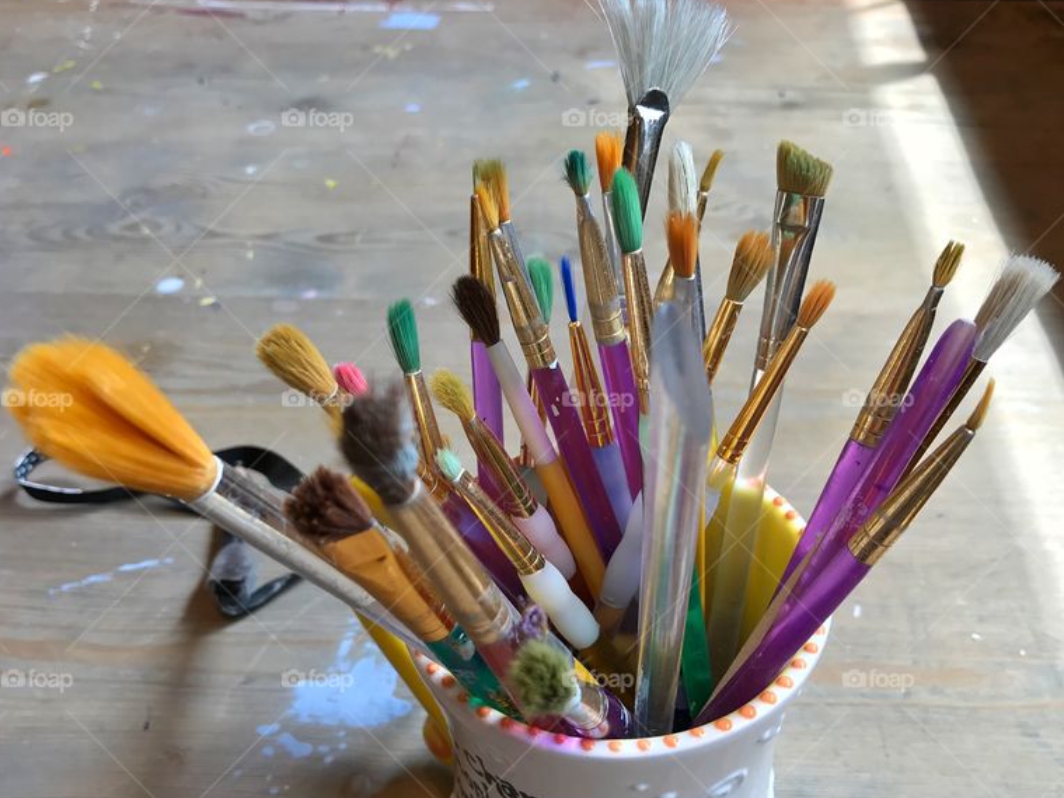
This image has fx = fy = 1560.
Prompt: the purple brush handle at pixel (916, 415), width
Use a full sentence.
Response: The true width of the purple brush handle at pixel (916, 415) is 0.3 inches.

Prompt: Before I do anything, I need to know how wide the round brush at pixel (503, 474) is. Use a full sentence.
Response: The round brush at pixel (503, 474) measures 0.4 inches across.

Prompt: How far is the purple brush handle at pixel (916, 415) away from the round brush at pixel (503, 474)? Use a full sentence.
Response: As the crow flies, the purple brush handle at pixel (916, 415) to the round brush at pixel (503, 474) is 4.2 inches.

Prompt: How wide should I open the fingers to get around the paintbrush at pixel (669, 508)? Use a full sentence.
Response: The paintbrush at pixel (669, 508) measures 0.4 inches across.

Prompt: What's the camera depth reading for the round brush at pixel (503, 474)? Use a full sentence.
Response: The range from the camera to the round brush at pixel (503, 474) is 16.0 inches.

